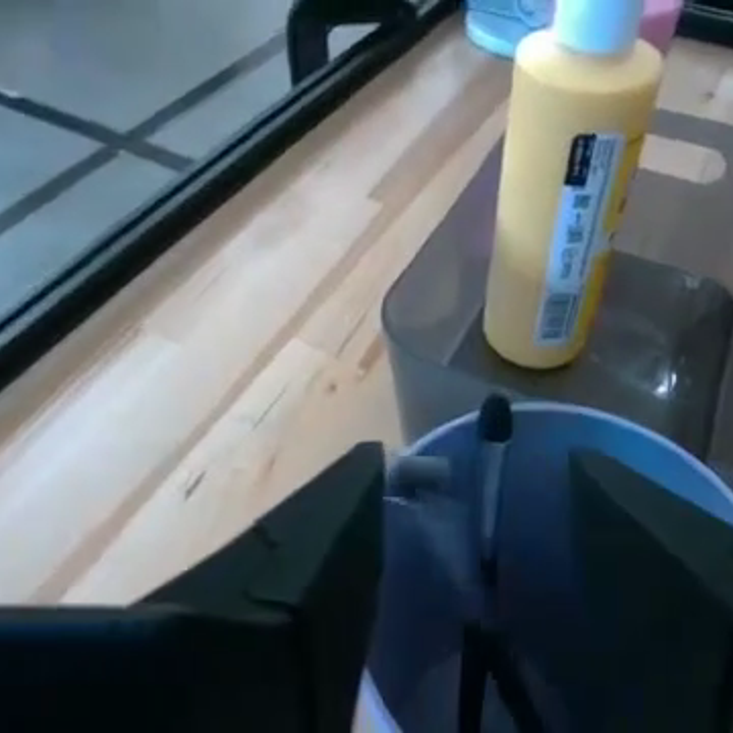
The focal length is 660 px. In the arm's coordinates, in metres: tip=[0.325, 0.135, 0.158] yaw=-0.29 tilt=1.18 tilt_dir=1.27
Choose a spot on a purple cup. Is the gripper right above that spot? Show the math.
Purple cup: pixel (542, 501)
Spot straight below the gripper: (459, 636)
Gap right in the image ≈ 0.019 m
Gap up in the image ≈ 0.021 m
Image right, in the arm's axes = (cos(yaw), sin(yaw)) = (cos(-0.29), sin(-0.29)) = (0.958, -0.286)
Image up, in the arm's axes = (-sin(yaw), cos(yaw)) = (0.286, 0.958)
Move = gap right * image right + gap up * image up = 0.019 * (0.958, -0.286) + 0.021 * (0.286, 0.958) = (0.024, 0.015) m
Goal = tip + move = (0.325, 0.135) + (0.024, 0.015) = (0.349, 0.150) m
Length of the move = sqrt(0.024^2 + 0.015^2) = 0.028 m
Lined up (within 0.02 m)? 0.028 >= 0.02, so no
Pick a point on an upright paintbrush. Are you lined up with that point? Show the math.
Upright paintbrush: pixel (491, 459)
Spot straight below the gripper: (459, 636)
Gap right in the image ≈ 0.005 m
Gap up in the image ≈ 0.020 m
Image right, in the arm's axes = (cos(yaw), sin(yaw)) = (cos(-0.29), sin(-0.29)) = (0.958, -0.286)
Image up, in the arm's axes = (-sin(yaw), cos(yaw)) = (0.286, 0.958)
Move = gap right * image right + gap up * image up = 0.005 * (0.958, -0.286) + 0.020 * (0.286, 0.958) = (0.011, 0.018) m
Goal = tip + move = (0.325, 0.135) + (0.011, 0.018) = (0.336, 0.153) m
Length of the move = sqrt(0.011^2 + 0.018^2) = 0.021 m
Lined up (within 0.02 m)? 0.021 >= 0.02, so no
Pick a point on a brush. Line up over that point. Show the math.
Brush: pixel (489, 532)
Spot straight below the gripper: (459, 636)
Gap right in the image ≈ 0.006 m
Gap up in the image ≈ 0.014 m
Image right, in the arm's axes = (cos(yaw), sin(yaw)) = (cos(-0.29), sin(-0.29)) = (0.958, -0.286)
Image up, in the arm's axes = (-sin(yaw), cos(yaw)) = (0.286, 0.958)
Move = gap right * image right + gap up * image up = 0.006 * (0.958, -0.286) + 0.014 * (0.286, 0.958) = (0.010, 0.012) m
Goal = tip + move = (0.325, 0.135) + (0.010, 0.012) = (0.335, 0.147) m
Length of the move = sqrt(0.010^2 + 0.012^2) = 0.016 m
Lined up before the move (within 0.02 m)? 0.016 < 0.02, so yes
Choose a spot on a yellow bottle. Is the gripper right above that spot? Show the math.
Yellow bottle: pixel (573, 194)
Spot straight below the gripper: (459, 636)
Gap right in the image ≈ 0.044 m
Gap up in the image ≈ 0.147 m
Image right, in the arm's axes = (cos(yaw), sin(yaw)) = (cos(-0.29), sin(-0.29)) = (0.958, -0.286)
Image up, in the arm's axes = (-sin(yaw), cos(yaw)) = (0.286, 0.958)
Move = gap right * image right + gap up * image up = 0.044 * (0.958, -0.286) + 0.147 * (0.286, 0.958) = (0.084, 0.128) m
Goal = tip + move = (0.325, 0.135) + (0.084, 0.128) = (0.409, 0.263) m
Length of the move = sqrt(0.084^2 + 0.128^2) = 0.153 m
Lined up (within 0.02 m)? 0.153 >= 0.02, so no
